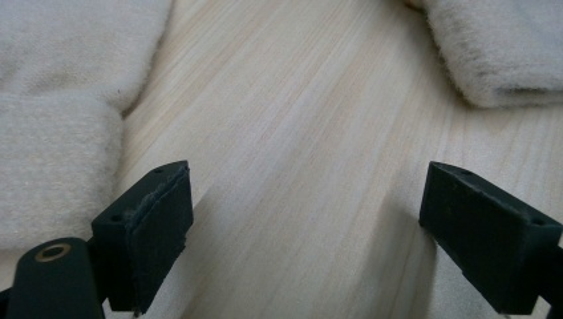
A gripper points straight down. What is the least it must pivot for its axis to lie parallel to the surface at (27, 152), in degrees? 86°
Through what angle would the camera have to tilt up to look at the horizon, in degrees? 63°
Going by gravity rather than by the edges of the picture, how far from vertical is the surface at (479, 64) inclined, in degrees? 48°
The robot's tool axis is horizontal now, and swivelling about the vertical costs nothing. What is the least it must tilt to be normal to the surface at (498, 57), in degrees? 87°
